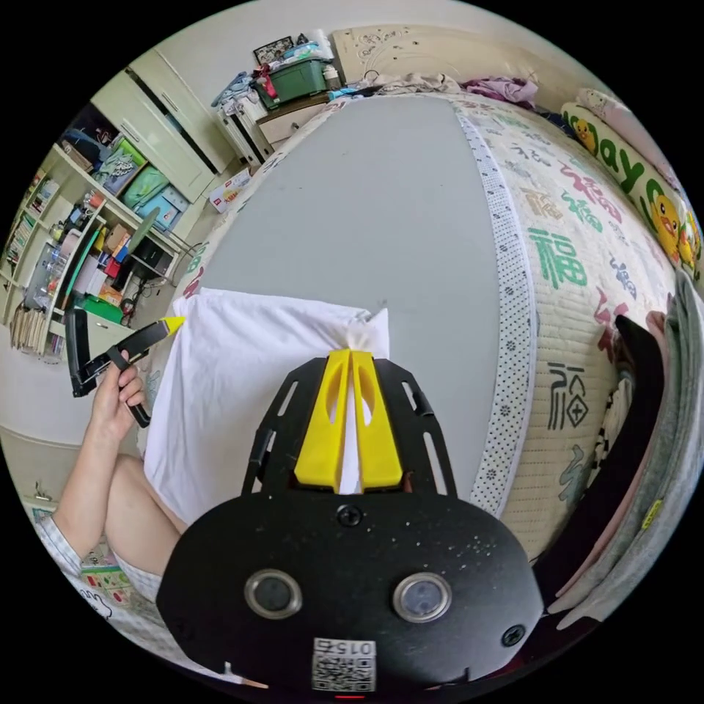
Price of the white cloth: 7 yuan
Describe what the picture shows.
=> A fisheye view of a bedroom shows a black gripper with yellow jaws holding a white cloth over a flat grey surface, while a seated person holds a similar tool on the left.
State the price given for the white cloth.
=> The white cloth is priced at 7 yuan.
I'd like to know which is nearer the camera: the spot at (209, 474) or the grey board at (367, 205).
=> spot at (209, 474)
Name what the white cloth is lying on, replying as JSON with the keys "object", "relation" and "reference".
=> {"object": "white cloth", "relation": "on", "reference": "flat grey surface"}
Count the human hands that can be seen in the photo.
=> One human hand can be seen.
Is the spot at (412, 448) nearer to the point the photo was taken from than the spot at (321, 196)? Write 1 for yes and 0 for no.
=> 1
